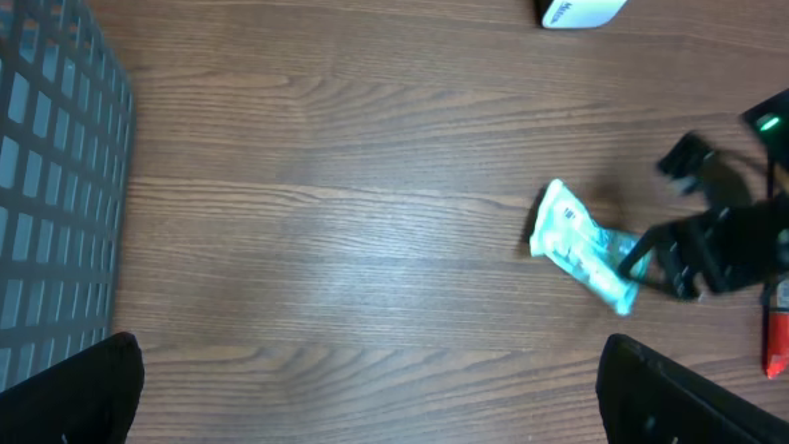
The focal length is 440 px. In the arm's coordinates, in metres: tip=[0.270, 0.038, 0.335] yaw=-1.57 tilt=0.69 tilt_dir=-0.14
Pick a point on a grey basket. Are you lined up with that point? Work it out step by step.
Grey basket: at (32, 94)
Where the gripper would land if lowered vertically: (321, 314)
Offset right in the picture ≈ -0.174 m
Offset up in the picture ≈ 0.125 m
Picture right, in the arm's axes = (cos(yaw), sin(yaw)) = (cos(-1.57), sin(-1.57)) = (0.001, -1.000)
Picture up, in the arm's axes = (-sin(yaw), cos(yaw)) = (1.000, 0.001)
Move = offset right · picture right + offset up · picture up = -0.174 · (0.001, -1.000) + 0.125 · (1.000, 0.001) = (0.125, 0.174) m
Goal = tip + move = (0.270, 0.038) + (0.125, 0.174) = (0.395, 0.212) m
Length of the move = √(0.125² + 0.174²) = 0.214 m
Lined up (within 0.02 m)? 0.214 ≥ 0.02, so no
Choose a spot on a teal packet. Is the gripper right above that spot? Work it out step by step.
Teal packet: at (585, 248)
Where the gripper would land if lowered vertically: (321, 314)
Offset right in the picture ≈ 0.273 m
Offset up in the picture ≈ 0.071 m
Picture right, in the arm's axes = (cos(yaw), sin(yaw)) = (cos(-1.57), sin(-1.57)) = (0.001, -1.000)
Picture up, in the arm's axes = (-sin(yaw), cos(yaw)) = (1.000, 0.001)
Move = offset right · picture right + offset up · picture up = 0.273 · (0.001, -1.000) + 0.071 · (1.000, 0.001) = (0.071, -0.273) m
Goal = tip + move = (0.270, 0.038) + (0.071, -0.273) = (0.341, -0.235) m
Length of the move = √(0.071² + (-0.273)²) = 0.282 m
Lined up (within 0.02 m)? 0.282 ≥ 0.02, so no
